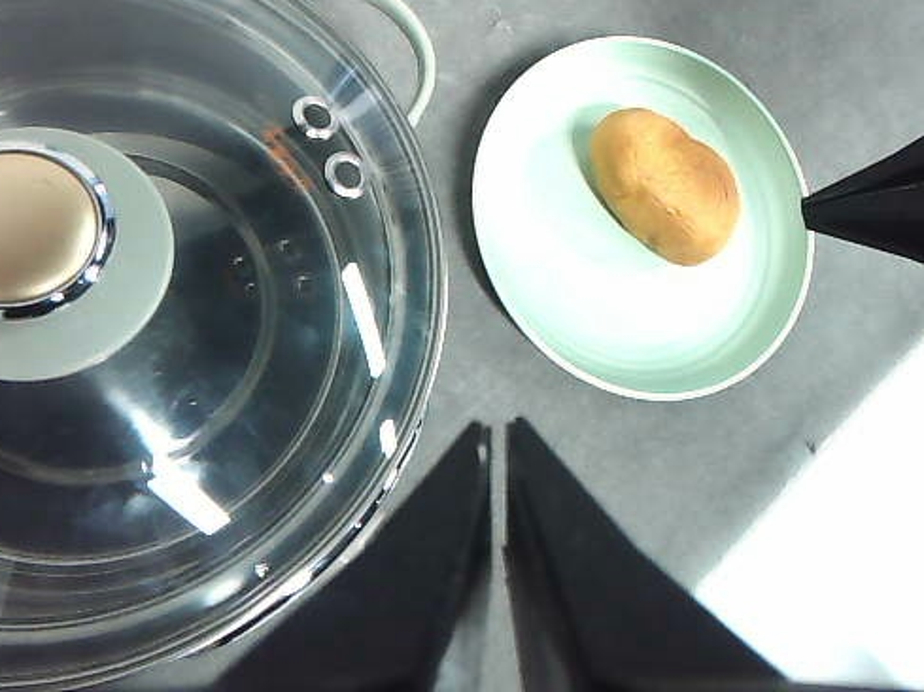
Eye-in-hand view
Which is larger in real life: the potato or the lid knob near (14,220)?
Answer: potato
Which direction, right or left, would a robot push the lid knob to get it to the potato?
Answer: right
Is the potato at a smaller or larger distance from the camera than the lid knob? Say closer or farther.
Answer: farther
